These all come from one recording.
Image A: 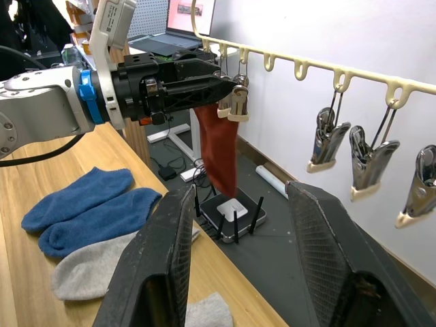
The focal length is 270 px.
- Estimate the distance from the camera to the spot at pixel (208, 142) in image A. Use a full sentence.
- The spot at pixel (208, 142) in image A appears at a camera distance of 401 millimetres.
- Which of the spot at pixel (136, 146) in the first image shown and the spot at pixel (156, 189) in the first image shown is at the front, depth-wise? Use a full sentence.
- Between the spot at pixel (136, 146) in the first image shown and the spot at pixel (156, 189) in the first image shown, the one closer to the camera is the spot at pixel (156, 189) in the first image shown.
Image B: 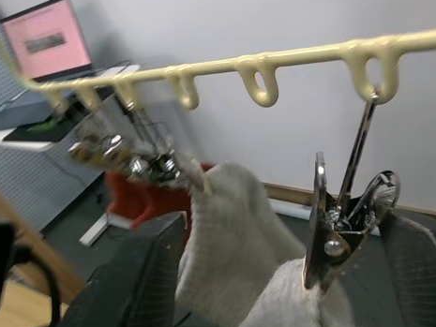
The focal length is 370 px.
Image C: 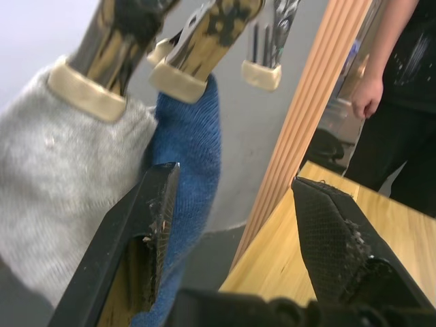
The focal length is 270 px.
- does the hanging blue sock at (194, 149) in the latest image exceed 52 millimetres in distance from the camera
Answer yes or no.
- Yes.
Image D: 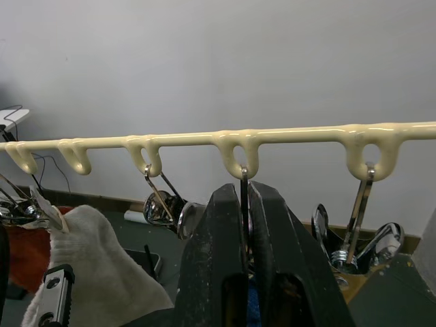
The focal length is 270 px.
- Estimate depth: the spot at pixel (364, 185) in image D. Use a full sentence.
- The range from the camera to the spot at pixel (364, 185) in image D is 126 millimetres.
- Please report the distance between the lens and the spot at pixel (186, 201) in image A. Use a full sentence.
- The distance between the lens and the spot at pixel (186, 201) in image A is 84 millimetres.
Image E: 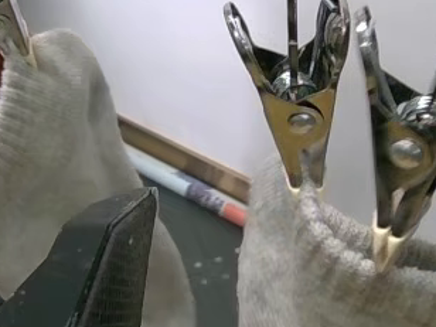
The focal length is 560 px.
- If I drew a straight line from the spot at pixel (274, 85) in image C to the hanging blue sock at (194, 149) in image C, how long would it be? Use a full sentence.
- Taking depth into account, the spot at pixel (274, 85) in image C and the hanging blue sock at (194, 149) in image C are 47 millimetres apart.
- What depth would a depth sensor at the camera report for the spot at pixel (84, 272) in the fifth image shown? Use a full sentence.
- The spot at pixel (84, 272) in the fifth image shown sits 73 millimetres from the camera.
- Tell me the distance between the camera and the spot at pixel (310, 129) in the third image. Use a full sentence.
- Along the camera's viewing axis, the spot at pixel (310, 129) in the third image is 368 millimetres out.
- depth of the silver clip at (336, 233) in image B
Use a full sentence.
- From where the picture was taken, the silver clip at (336, 233) in image B is about 97 millimetres away.
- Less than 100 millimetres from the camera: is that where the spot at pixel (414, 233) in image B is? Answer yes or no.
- Yes.
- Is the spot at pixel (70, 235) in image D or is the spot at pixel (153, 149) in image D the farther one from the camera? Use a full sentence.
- When the spot at pixel (70, 235) in image D and the spot at pixel (153, 149) in image D are compared by camera distance, the farther is the spot at pixel (70, 235) in image D.
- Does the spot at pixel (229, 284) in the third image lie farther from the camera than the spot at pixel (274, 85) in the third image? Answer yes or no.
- Yes.
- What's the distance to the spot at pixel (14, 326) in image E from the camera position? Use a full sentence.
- Measured from the camera, the spot at pixel (14, 326) in image E is 67 millimetres away.
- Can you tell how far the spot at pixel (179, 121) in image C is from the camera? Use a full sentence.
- Relative to the camera, the spot at pixel (179, 121) in image C sits at a depth of 107 millimetres.
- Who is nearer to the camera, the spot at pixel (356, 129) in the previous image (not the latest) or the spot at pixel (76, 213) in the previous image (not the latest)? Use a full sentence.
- Between the spot at pixel (356, 129) in the previous image (not the latest) and the spot at pixel (76, 213) in the previous image (not the latest), the one more in the foreground is the spot at pixel (356, 129) in the previous image (not the latest).
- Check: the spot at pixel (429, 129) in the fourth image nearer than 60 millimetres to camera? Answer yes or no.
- No.
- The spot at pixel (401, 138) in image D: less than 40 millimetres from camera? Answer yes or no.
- No.
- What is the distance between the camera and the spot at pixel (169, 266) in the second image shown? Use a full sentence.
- The picture puts the spot at pixel (169, 266) in the second image shown at a depth of 87 millimetres.
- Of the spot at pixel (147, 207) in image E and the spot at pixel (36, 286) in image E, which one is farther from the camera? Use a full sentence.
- Between the spot at pixel (147, 207) in image E and the spot at pixel (36, 286) in image E, the one that lies farther from the camera is the spot at pixel (147, 207) in image E.
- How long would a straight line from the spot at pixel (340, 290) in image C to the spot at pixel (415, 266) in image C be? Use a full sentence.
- The spot at pixel (340, 290) in image C and the spot at pixel (415, 266) in image C are 345 millimetres apart.
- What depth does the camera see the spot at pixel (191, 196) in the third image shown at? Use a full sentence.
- The estimated depth of the spot at pixel (191, 196) in the third image shown from the camera is 115 millimetres.
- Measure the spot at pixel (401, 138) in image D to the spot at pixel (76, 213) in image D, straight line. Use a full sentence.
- The straight-line distance between the spot at pixel (401, 138) in image D and the spot at pixel (76, 213) in image D is 218 millimetres.
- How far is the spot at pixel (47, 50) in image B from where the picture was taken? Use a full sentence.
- Measured from the camera, the spot at pixel (47, 50) in image B is 1195 millimetres away.
